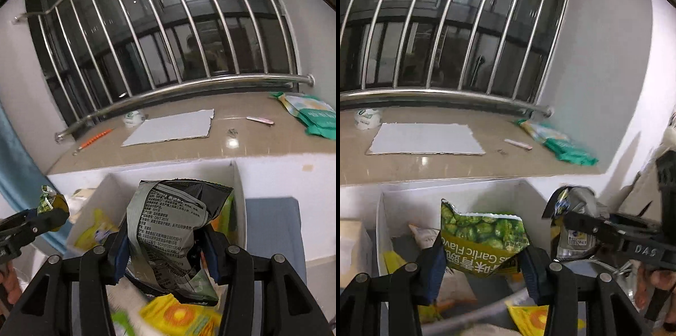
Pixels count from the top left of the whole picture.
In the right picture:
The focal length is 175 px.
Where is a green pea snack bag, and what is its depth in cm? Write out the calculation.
Pixel: (484, 238)
Edge pixels: (440, 233), (520, 251)
Size in the image = sqrt((520 - 440)**2 + (251 - 233)**2) = 82 px
Actual size ~ 4.7 cm
Depth = focal length * actual size / size in the image = 175 * 4.7 / 82 = 10.0 cm
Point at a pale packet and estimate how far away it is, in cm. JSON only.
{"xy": [427, 237], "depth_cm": 27.6}
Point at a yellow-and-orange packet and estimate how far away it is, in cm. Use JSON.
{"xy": [529, 318], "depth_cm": 21.9}
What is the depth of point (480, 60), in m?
0.585
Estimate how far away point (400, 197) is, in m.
0.262
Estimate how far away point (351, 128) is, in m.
0.391
